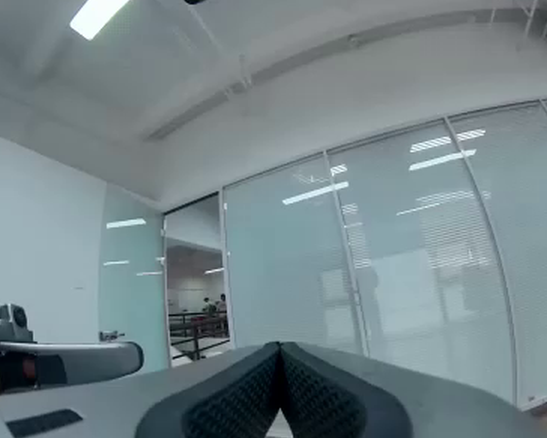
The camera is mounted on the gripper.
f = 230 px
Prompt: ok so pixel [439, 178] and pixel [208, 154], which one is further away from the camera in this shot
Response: Pixel [208, 154]

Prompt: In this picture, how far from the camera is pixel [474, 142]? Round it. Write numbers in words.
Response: One hundred thirty-eight centimetres

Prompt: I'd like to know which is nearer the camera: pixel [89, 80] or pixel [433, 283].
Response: Pixel [433, 283]

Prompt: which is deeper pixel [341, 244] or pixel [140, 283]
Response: Pixel [140, 283]

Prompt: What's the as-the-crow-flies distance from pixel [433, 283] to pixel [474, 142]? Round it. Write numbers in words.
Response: One hundred fifteen centimetres

